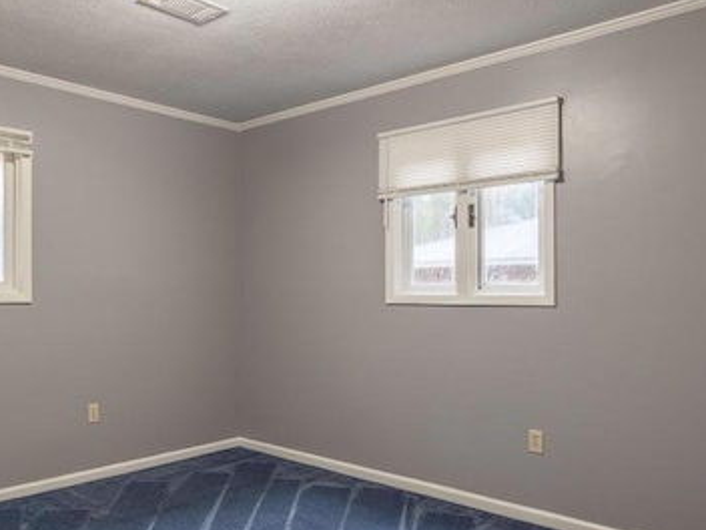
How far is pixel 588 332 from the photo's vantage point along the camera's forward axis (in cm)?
344

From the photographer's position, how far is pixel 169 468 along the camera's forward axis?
4202mm

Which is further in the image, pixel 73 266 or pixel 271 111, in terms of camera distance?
pixel 271 111

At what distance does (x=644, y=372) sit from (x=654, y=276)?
445 mm

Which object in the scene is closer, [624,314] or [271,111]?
[624,314]

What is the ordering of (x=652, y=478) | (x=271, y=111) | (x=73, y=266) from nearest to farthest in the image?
(x=652, y=478)
(x=73, y=266)
(x=271, y=111)

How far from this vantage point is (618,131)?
11.1 ft

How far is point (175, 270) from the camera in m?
4.49

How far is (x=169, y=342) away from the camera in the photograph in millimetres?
4422

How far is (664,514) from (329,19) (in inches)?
107

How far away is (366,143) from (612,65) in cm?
146

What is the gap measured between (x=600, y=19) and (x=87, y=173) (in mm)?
2912

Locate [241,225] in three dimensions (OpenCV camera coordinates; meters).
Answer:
(-0.86, -0.30, 4.98)

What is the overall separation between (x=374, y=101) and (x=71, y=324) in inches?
92.3

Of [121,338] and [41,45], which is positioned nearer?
[41,45]

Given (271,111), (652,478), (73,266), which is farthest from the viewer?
(271,111)

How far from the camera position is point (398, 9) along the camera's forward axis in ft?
10.2

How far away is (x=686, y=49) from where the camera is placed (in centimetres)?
322

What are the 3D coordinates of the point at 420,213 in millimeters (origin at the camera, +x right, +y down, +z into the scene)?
(385, -307, 4144)

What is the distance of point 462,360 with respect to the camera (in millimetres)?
3835

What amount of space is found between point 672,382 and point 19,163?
356cm

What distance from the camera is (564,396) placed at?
3487 mm

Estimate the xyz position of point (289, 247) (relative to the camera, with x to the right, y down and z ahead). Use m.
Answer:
(-0.46, -0.12, 4.67)
